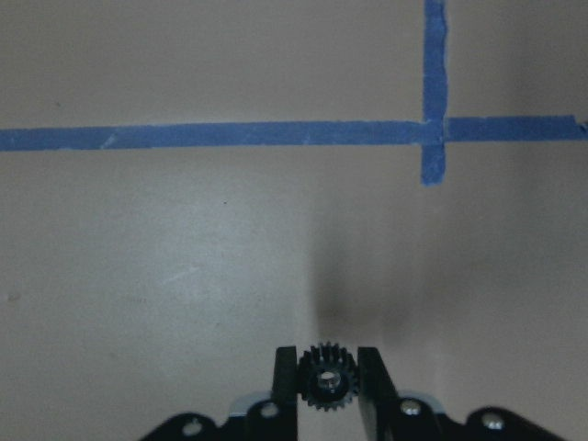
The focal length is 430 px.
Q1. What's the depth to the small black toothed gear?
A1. 15.1 cm

